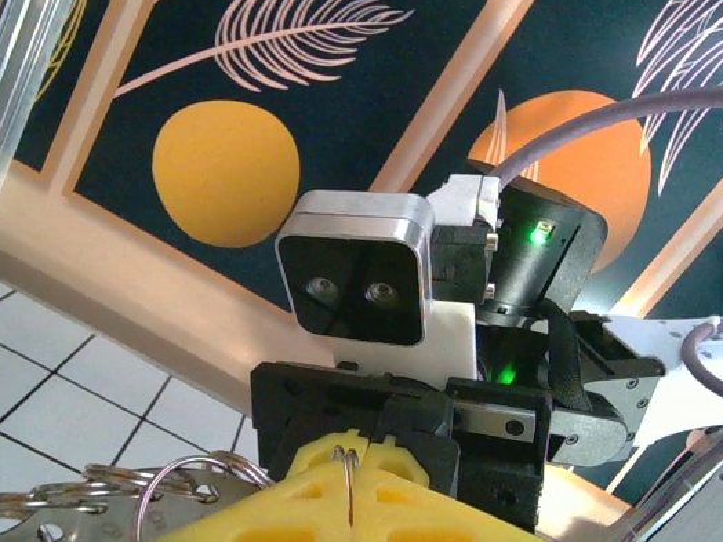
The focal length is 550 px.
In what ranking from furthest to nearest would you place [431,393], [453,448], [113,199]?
[113,199] → [431,393] → [453,448]

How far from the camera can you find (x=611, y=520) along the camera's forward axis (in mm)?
816

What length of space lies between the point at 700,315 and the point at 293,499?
0.79 metres

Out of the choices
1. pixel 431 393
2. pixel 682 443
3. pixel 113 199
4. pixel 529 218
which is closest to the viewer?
pixel 431 393

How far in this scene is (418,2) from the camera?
60.1cm

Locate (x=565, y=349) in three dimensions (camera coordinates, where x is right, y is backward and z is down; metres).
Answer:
(0.094, -0.254, 0.037)

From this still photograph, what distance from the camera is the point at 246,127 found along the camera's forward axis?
2.096 ft

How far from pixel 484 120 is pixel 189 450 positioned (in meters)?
0.49

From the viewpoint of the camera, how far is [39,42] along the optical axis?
0.59m

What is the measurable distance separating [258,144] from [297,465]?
0.55 meters

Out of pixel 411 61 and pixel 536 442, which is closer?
pixel 536 442

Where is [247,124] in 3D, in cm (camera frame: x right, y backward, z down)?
(-13.3, -63.9, -17.0)

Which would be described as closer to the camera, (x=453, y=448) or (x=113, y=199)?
(x=453, y=448)

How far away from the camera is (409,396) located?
0.561 feet

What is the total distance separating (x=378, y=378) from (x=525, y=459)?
0.06 meters

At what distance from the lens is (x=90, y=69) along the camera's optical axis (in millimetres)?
615

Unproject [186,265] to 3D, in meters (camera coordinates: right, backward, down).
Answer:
(-0.222, -0.687, -0.007)

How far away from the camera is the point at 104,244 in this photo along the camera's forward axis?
67.7 cm

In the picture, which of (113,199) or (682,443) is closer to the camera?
(113,199)

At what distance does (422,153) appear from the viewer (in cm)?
65.2

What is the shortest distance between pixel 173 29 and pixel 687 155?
0.61m

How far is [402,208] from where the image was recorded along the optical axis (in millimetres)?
149
